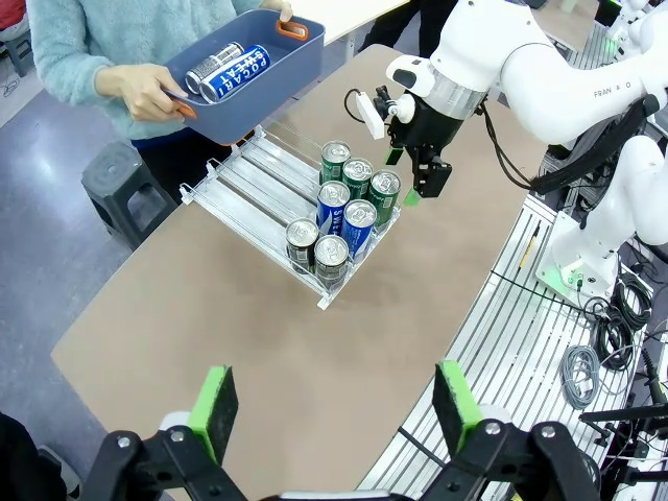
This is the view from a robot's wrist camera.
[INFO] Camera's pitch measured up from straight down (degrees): 26
